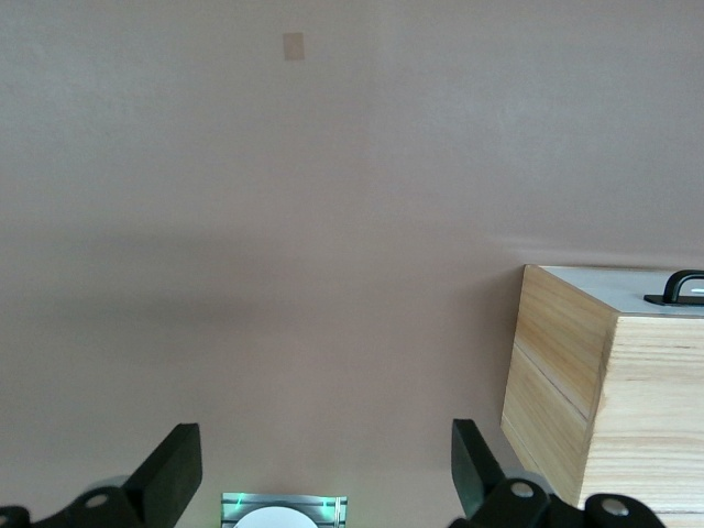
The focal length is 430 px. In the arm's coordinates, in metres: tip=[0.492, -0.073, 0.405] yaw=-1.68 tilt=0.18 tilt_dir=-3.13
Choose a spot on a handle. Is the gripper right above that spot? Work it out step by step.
Handle: pixel (671, 296)
Spot straight below the gripper: (340, 235)
Error right in the picture ≈ 0.330 m
Error up in the picture ≈ -0.038 m
Picture right, in the arm's axes = (cos(yaw), sin(yaw)) = (cos(-1.68), sin(-1.68)) = (-0.109, -0.994)
Picture up, in the arm's axes = (-sin(yaw), cos(yaw)) = (0.994, -0.109)
Move = error right × picture right + error up × picture up = 0.330 × (-0.109, -0.994) + (-0.038) × (0.994, -0.109) = (-0.074, -0.324) m
Goal = tip + move = (0.492, -0.073) + (-0.074, -0.324) = (0.418, -0.397) m
Length of the move = √((-0.074)² + (-0.324)²) = 0.332 m
Lined up (within 0.02 m)? 0.332 ≥ 0.02, so no
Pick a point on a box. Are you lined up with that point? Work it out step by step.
Box: pixel (602, 417)
Spot straight below the gripper: (340, 235)
Error right in the picture ≈ 0.248 m
Error up in the picture ≈ -0.144 m
Picture right, in the arm's axes = (cos(yaw), sin(yaw)) = (cos(-1.68), sin(-1.68)) = (-0.109, -0.994)
Picture up, in the arm's axes = (-sin(yaw), cos(yaw)) = (0.994, -0.109)
Move = error right × picture right + error up × picture up = 0.248 × (-0.109, -0.994) + (-0.144) × (0.994, -0.109) = (-0.170, -0.231) m
Goal = tip + move = (0.492, -0.073) + (-0.170, -0.231) = (0.322, -0.304) m
Length of the move = √((-0.170)² + (-0.231)²) = 0.287 m
Lined up (within 0.02 m)? 0.287 ≥ 0.02, so no
